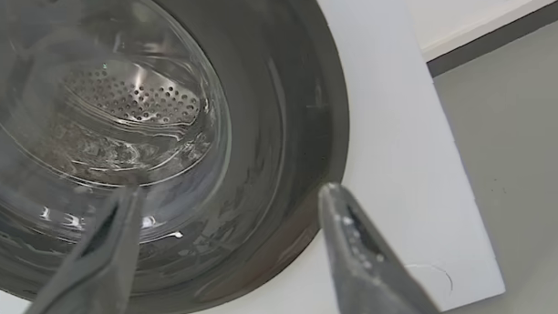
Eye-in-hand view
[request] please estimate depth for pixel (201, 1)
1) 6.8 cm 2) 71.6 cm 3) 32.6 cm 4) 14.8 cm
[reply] 3
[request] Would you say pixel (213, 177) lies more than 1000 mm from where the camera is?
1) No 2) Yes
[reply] 1
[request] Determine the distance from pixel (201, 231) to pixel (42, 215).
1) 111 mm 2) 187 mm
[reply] 2
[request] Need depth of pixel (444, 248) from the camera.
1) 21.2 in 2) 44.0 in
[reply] 1
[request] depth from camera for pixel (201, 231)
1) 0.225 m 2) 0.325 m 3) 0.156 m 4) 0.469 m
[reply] 4
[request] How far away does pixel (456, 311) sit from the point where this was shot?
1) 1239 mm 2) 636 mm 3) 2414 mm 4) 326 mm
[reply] 2
